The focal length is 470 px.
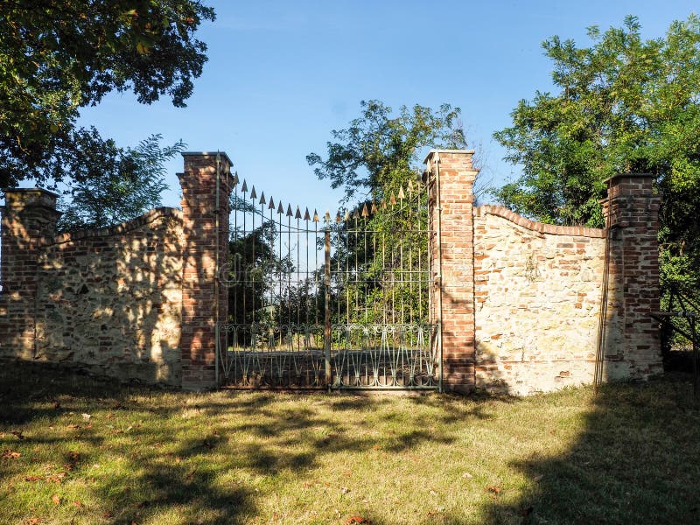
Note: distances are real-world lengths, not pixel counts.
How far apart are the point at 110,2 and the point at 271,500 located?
20.8 ft

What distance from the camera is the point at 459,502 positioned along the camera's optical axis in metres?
3.88

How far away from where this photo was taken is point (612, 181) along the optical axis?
7574 millimetres

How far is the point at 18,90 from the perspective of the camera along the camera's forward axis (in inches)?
356

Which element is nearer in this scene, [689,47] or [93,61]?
[93,61]

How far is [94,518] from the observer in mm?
3533

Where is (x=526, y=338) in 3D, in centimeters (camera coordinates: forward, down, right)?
(732, 117, 273)

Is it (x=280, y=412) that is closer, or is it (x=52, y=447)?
(x=52, y=447)

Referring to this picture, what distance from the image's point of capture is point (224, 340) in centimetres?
734

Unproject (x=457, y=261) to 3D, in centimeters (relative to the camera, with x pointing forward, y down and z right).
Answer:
(721, -2, 163)

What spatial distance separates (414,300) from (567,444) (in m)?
4.68

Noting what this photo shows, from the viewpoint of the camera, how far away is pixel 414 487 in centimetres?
414

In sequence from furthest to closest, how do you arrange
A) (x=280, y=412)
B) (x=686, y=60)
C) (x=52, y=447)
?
(x=686, y=60) → (x=280, y=412) → (x=52, y=447)

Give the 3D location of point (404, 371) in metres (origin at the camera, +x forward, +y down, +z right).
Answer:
(7.77, 1.79, 0.90)

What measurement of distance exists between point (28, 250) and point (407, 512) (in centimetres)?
710

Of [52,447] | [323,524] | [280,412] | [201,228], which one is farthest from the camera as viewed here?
[201,228]

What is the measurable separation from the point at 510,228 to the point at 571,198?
10149 millimetres

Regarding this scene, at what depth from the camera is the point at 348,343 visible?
7.31 m

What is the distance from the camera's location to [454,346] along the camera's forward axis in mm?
7137

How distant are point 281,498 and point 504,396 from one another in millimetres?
4388

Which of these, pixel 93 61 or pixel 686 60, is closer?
pixel 93 61

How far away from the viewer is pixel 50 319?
750 centimetres

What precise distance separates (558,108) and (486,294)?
12.9 metres
